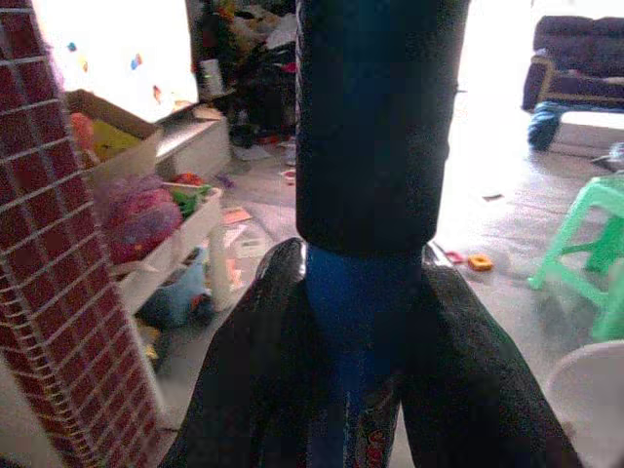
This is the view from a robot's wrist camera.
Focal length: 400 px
Question: Find the distance between pixel (198, 197) and pixel (16, 128). I need it in inches. Roughly is fine.
Answer: 22 inches

Question: From where the camera stands, is pixel (152, 247) or pixel (198, 197) closer?
Answer: pixel (152, 247)

Question: Pixel (594, 201): less than 75 inches from camera?
Answer: yes

